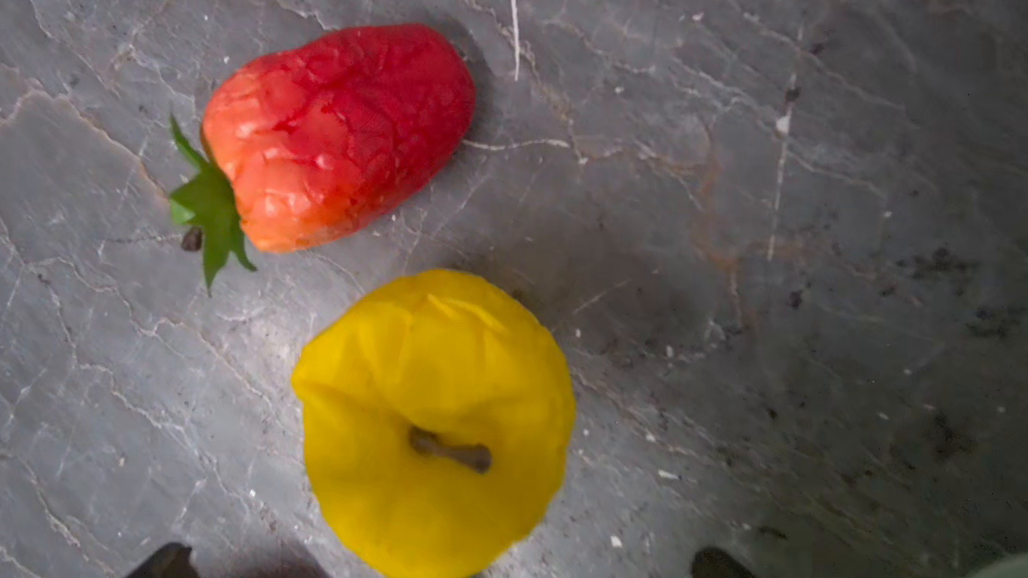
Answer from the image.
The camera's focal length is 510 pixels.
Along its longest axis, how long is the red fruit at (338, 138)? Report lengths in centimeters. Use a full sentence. Based on the photo, the length of the red fruit at (338, 138) is estimated at 6.9 centimeters.
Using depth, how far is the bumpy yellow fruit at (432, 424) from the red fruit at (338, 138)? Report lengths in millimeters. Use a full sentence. The Euclidean distance from the bumpy yellow fruit at (432, 424) to the red fruit at (338, 138) measures 66 millimeters.
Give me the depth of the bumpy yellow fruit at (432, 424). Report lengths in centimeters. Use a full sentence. The depth of the bumpy yellow fruit at (432, 424) is 10.6 centimeters.
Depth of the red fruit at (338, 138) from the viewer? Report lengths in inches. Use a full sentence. The depth of the red fruit at (338, 138) is 4.8 inches.
